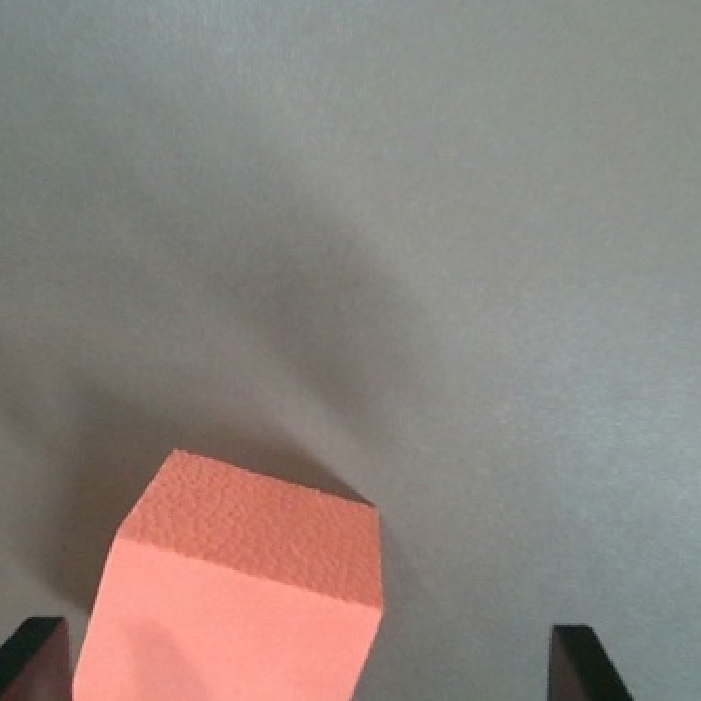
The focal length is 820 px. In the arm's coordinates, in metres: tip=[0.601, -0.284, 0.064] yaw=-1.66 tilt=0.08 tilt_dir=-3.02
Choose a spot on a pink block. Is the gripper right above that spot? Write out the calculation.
Pink block: at (241, 592)
Spot straight below the gripper: (313, 639)
Offset right in the picture ≈ -0.015 m
Offset up in the picture ≈ 0.012 m
Picture right, in the arm's axes = (cos(yaw), sin(yaw)) = (cos(-1.66), sin(-1.66)) = (-0.089, -0.996)
Picture up, in the arm's axes = (-sin(yaw), cos(yaw)) = (0.996, -0.089)
Move = offset right × picture right + offset up × picture up = -0.015 × (-0.089, -0.996) + 0.012 × (0.996, -0.089) = (0.013, 0.014) m
Goal = tip + move = (0.601, -0.284) + (0.013, 0.014) = (0.614, -0.270) m
Length of the move = √(0.013² + 0.014²) = 0.019 m
Lined up (within 0.02 m)? 0.019 < 0.02, so yes
